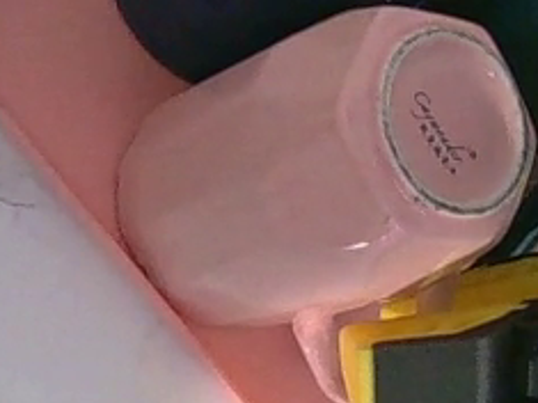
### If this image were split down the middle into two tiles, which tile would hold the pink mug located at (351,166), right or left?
Right.

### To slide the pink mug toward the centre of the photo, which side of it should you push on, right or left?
Right.

